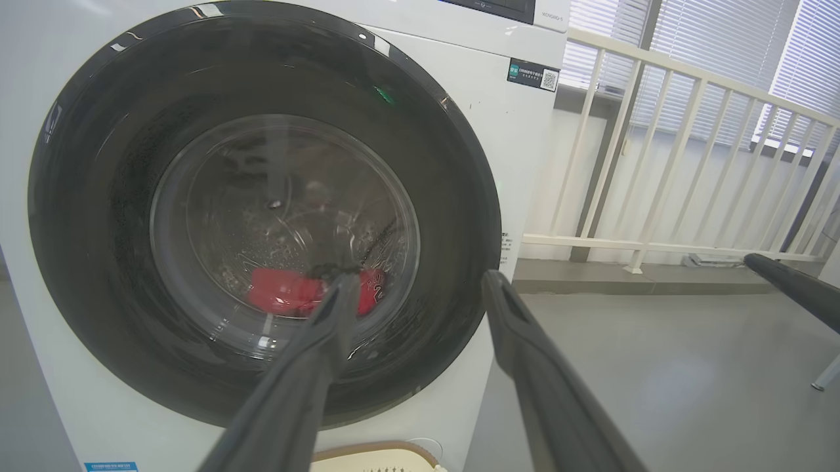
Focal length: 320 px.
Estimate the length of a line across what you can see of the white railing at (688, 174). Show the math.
Real size ≈ 87.4 cm
Opposite edges: (669, 251), (714, 75)
Apparent size = √((714 − 669)² + (251 − 75)²) = 182 px
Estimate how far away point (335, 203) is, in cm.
42.9
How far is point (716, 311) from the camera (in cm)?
151.4
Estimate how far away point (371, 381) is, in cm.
42.3
